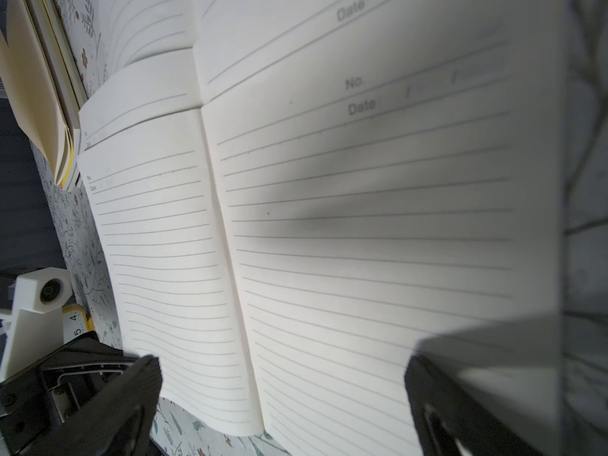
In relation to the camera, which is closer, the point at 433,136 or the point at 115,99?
the point at 433,136

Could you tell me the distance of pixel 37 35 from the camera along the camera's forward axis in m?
0.252

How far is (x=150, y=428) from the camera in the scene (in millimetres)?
86

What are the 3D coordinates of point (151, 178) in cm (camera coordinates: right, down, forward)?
(-10.2, -3.0, 16.2)

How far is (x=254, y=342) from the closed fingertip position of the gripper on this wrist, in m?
0.073

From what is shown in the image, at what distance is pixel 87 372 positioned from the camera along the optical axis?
0.196m

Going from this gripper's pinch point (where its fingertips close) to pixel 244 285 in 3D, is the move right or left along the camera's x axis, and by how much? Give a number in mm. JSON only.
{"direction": "left", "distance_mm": 30}

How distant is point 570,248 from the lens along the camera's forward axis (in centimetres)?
7.4

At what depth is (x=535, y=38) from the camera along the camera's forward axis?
0.068 meters

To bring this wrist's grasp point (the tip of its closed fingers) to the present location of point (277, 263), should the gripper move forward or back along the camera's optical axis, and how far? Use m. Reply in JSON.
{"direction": "forward", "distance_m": 0.039}

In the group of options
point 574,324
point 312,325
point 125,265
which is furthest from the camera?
point 125,265

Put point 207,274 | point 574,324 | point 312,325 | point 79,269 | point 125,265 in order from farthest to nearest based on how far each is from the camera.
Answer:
point 79,269, point 125,265, point 207,274, point 312,325, point 574,324

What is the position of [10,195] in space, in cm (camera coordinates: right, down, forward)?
(-69.1, -7.2, 54.7)

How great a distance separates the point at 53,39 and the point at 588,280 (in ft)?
1.484

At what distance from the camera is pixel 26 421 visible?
18.4 cm

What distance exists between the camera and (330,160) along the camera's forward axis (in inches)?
4.17

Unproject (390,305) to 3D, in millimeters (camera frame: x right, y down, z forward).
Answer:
(35, 29, 107)

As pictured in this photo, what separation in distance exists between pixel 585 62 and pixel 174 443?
0.458 meters

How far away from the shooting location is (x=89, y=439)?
0.195 ft

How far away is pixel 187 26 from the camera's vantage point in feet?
0.430

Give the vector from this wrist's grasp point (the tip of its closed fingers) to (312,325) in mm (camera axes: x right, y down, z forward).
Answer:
(10, -3, 35)

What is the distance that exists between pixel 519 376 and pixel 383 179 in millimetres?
73

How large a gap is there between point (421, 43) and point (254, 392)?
19.4 centimetres

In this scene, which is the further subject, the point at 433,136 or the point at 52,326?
the point at 52,326

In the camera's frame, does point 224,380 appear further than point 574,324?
Yes

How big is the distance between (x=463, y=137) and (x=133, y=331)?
273 millimetres

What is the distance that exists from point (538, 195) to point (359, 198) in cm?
5.1
